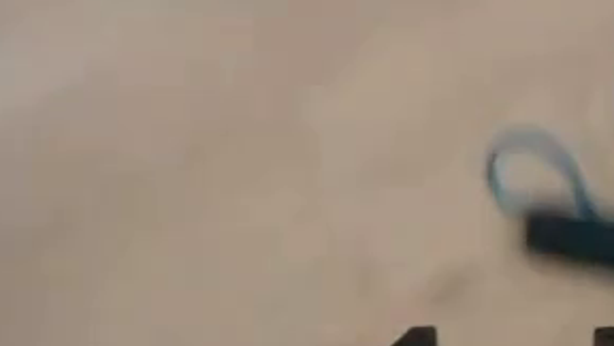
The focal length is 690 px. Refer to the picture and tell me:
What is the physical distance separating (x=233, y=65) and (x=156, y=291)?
0.093 metres

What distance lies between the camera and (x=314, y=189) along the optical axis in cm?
27.6

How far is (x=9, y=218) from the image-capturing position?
0.268 m

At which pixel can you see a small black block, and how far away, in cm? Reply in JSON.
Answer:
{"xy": [593, 240], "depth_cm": 27.0}

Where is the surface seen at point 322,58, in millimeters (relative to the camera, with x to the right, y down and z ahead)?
(8, -46, 290)

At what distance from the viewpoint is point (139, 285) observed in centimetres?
26.5

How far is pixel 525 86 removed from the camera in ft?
0.958

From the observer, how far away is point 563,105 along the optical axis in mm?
291

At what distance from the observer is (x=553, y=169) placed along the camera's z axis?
0.929ft

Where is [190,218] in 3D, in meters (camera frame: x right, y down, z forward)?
(-0.042, 0.018, 0.271)

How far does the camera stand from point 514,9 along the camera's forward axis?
0.301 m

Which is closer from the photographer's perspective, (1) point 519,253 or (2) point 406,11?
(1) point 519,253

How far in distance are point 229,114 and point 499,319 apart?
0.135 meters

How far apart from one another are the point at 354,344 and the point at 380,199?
2.29 inches

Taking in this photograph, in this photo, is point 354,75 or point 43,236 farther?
point 354,75

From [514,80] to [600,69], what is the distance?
41mm

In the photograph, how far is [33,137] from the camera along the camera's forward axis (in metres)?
0.276
